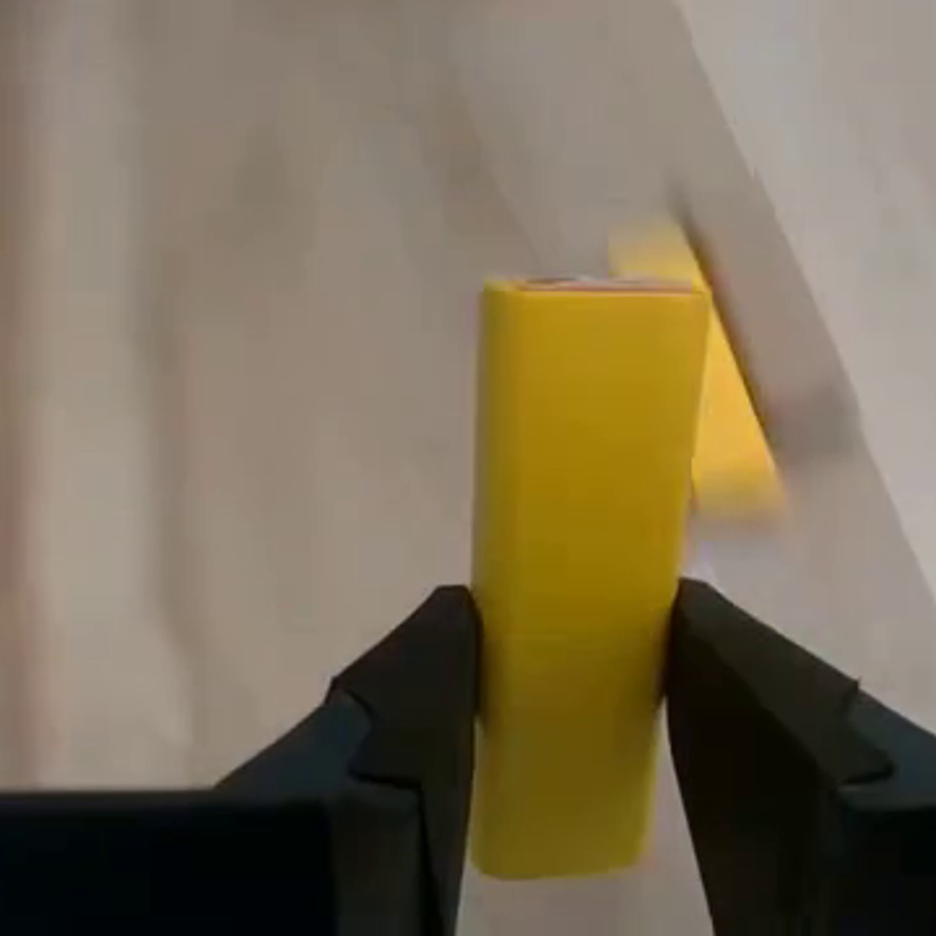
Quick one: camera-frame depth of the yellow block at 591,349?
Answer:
8.7 cm
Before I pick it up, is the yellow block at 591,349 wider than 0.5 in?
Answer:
yes
